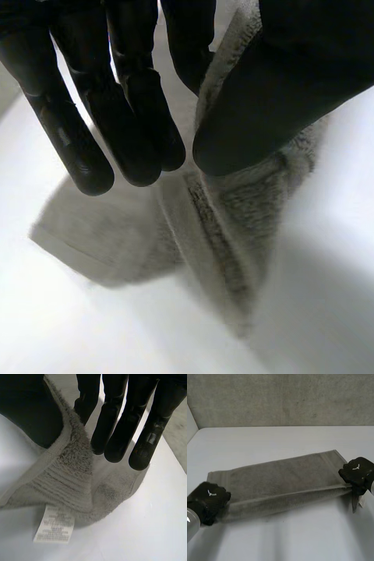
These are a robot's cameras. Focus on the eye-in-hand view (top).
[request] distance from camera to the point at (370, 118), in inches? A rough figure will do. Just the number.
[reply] 11
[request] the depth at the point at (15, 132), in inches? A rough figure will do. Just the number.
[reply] 23
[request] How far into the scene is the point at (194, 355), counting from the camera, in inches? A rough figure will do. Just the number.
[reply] 10
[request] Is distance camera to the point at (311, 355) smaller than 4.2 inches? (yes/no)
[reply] no
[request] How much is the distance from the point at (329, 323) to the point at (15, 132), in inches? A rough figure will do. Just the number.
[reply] 24
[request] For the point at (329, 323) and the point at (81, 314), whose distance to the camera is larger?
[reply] point at (81, 314)
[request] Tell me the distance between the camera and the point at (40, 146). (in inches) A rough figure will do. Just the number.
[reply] 20
